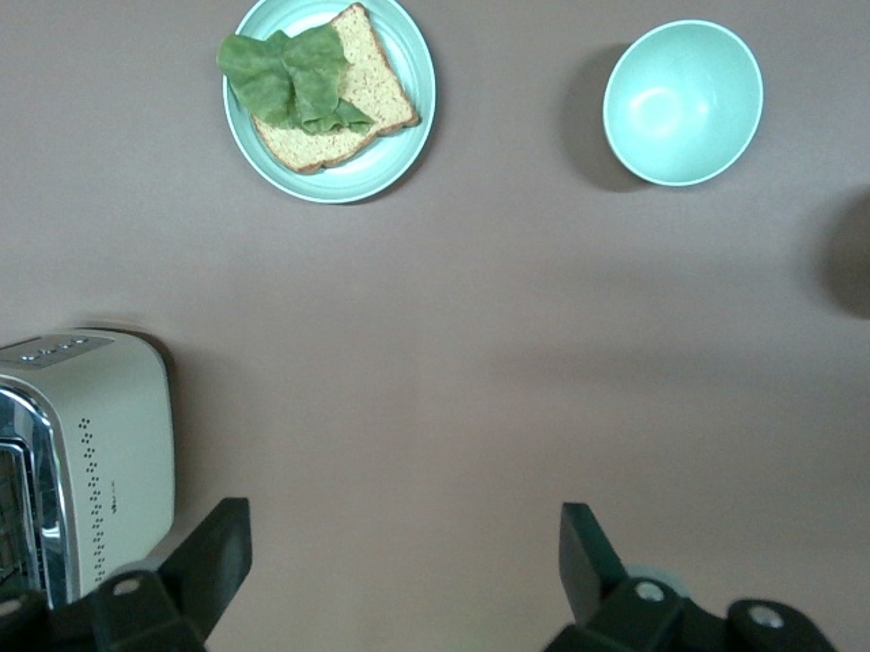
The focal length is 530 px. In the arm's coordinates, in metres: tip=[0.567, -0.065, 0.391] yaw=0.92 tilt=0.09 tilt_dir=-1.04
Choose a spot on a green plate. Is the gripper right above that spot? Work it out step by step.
Green plate: pixel (373, 170)
Spot straight below the gripper: (442, 326)
Gap right in the image ≈ -0.065 m
Gap up in the image ≈ 0.158 m
Image right, in the arm's axes = (cos(yaw), sin(yaw)) = (cos(0.92), sin(0.92)) = (0.606, 0.796)
Image up, in the arm's axes = (-sin(yaw), cos(yaw)) = (-0.796, 0.606)
Move = gap right · image right + gap up · image up = -0.065 · (0.606, 0.796) + 0.158 · (-0.796, 0.606) = (-0.165, 0.044) m
New position = tip + move = (0.567, -0.065) + (-0.165, 0.044) = (0.402, -0.021) m
Length of the move = √((-0.165)² + 0.044²) = 0.171 m
Lined up (within 0.02 m)? 0.171 ≥ 0.02, so no
